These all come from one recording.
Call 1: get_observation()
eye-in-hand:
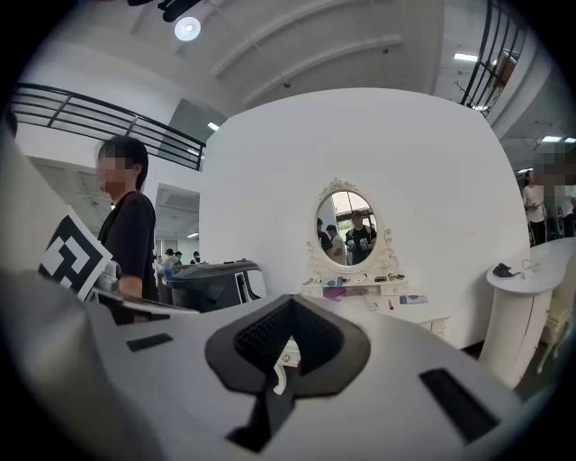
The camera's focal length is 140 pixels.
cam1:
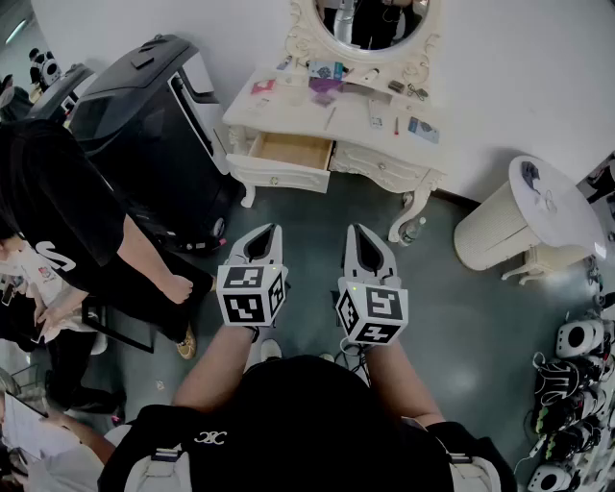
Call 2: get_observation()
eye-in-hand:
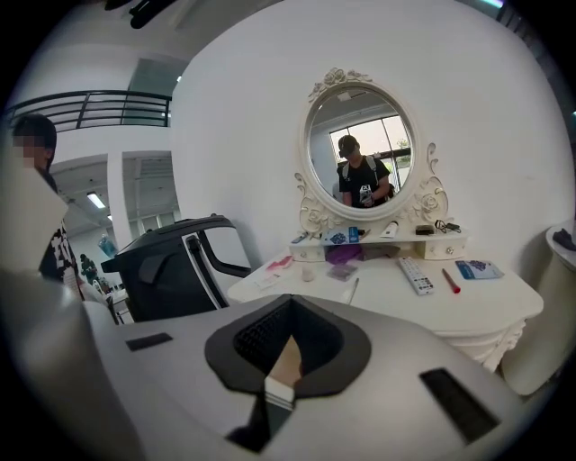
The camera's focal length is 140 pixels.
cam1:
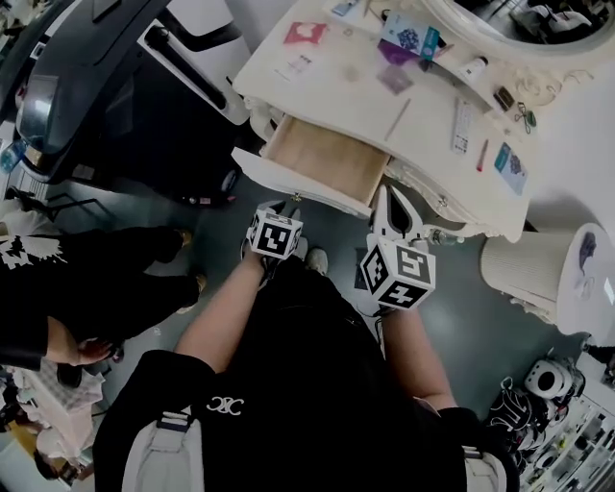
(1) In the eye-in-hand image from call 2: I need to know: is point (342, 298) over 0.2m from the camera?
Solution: yes
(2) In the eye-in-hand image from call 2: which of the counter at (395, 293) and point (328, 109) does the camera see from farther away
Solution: point (328, 109)
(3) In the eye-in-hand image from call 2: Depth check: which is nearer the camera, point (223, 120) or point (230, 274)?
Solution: point (230, 274)
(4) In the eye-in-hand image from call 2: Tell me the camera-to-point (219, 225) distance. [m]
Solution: 0.67
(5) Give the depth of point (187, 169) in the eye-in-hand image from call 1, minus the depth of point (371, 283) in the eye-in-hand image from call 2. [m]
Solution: 1.73
